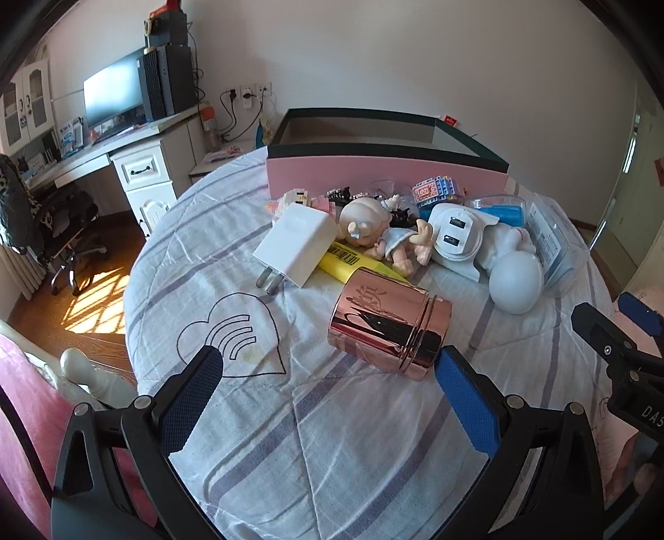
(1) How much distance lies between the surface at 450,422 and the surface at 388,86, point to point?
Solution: They're about 149.0 centimetres apart.
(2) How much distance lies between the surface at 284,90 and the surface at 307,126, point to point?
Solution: They're about 101.0 centimetres apart.
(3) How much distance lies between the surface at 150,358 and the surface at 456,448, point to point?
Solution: They're about 18.0 centimetres apart.
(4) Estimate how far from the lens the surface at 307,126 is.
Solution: The surface at 307,126 sits about 39.9 centimetres away.
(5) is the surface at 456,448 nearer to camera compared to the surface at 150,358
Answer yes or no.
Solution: yes
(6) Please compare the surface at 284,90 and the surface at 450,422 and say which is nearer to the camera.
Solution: The surface at 450,422 is the nearer one.
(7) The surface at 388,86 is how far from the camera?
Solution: Approximately 108.4 centimetres.
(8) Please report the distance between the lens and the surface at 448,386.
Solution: Estimated at 9.4 centimetres.
